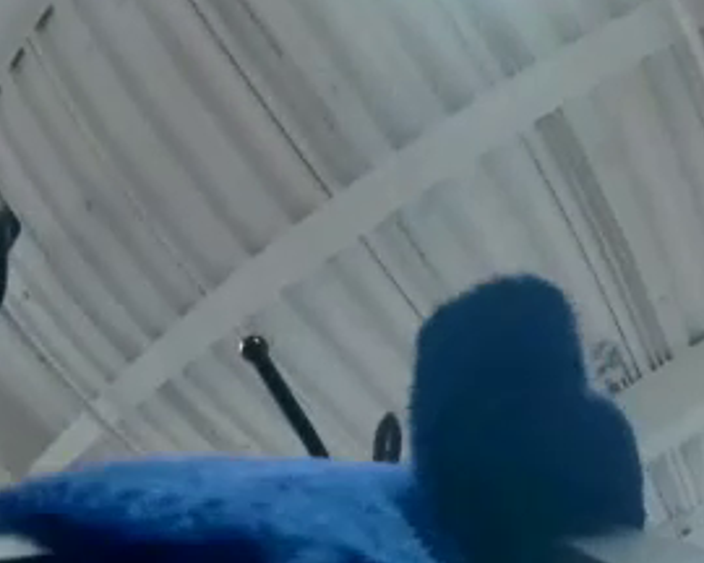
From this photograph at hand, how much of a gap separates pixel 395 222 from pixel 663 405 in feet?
5.104

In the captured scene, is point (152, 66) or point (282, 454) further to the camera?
point (282, 454)

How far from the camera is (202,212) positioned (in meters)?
1.715

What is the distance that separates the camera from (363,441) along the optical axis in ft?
6.772

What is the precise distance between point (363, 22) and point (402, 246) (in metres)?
0.889

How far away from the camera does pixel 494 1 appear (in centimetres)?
122.0

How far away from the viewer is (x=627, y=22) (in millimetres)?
945

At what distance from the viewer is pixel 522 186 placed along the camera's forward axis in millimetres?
1453

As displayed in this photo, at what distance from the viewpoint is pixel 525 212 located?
1.488 m

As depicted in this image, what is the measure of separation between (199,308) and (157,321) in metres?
0.558

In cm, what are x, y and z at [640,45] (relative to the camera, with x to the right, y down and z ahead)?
(91.6, -81.9, 97.6)

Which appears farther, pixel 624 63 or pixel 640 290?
pixel 640 290

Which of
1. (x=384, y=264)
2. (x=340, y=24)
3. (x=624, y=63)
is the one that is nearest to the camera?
(x=624, y=63)

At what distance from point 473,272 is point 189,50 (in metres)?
1.488

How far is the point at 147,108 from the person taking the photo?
157.9 centimetres

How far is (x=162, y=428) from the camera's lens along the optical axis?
2.261 m

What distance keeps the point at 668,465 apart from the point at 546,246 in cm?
178.7

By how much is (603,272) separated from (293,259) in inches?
52.14

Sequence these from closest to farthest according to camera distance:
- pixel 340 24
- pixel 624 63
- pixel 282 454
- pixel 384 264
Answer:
pixel 624 63 < pixel 340 24 < pixel 384 264 < pixel 282 454

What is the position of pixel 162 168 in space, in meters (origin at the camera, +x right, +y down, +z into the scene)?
(-0.827, -0.483, 1.668)

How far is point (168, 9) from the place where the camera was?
141.4cm

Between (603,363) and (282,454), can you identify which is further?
(282,454)

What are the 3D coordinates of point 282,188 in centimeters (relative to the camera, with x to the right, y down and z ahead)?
(-28.8, -37.6, 162.4)
